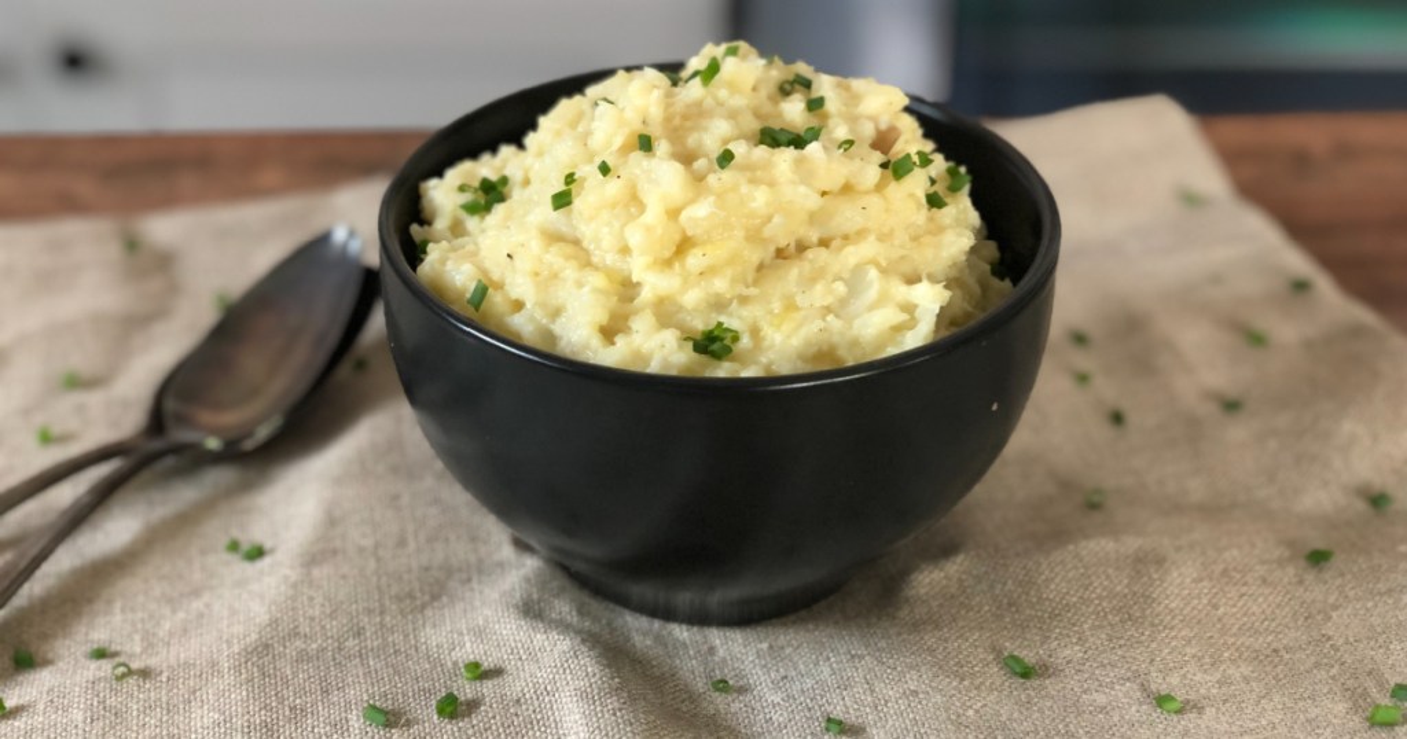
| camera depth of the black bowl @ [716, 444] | 39.5 cm. |
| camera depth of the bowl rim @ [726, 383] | 38.7 cm. |
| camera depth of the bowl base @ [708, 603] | 44.9 cm. |
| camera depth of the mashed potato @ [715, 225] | 40.8 cm. |
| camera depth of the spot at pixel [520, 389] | 40.0 cm. |
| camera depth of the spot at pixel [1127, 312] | 58.7 cm. |
